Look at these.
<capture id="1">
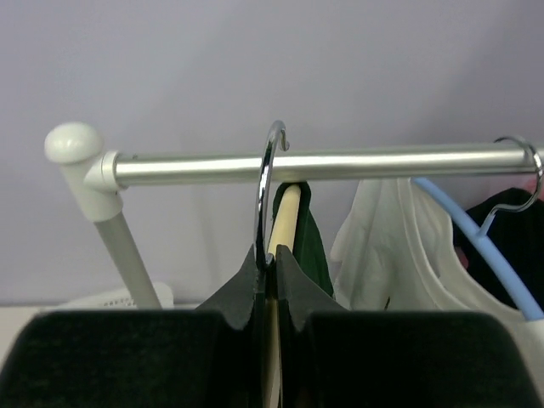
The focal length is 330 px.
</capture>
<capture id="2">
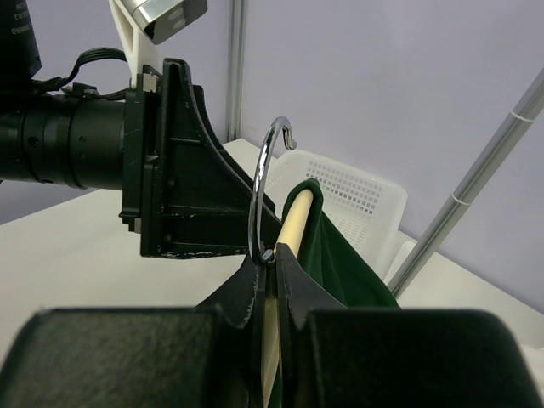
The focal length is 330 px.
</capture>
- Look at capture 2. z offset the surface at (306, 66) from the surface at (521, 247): 14.6 cm
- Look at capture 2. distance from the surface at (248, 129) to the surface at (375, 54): 42.4 cm
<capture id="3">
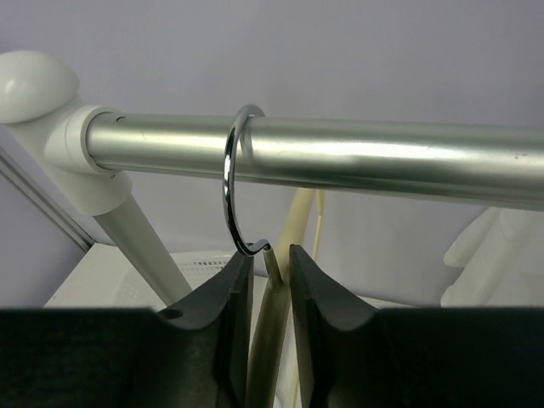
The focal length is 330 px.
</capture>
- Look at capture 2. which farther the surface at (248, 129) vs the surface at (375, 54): the surface at (248, 129)
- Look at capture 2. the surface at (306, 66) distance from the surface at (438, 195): 38.3 cm
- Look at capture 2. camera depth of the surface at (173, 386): 2.9 cm
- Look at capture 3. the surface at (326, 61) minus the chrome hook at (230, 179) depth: 22.2 cm
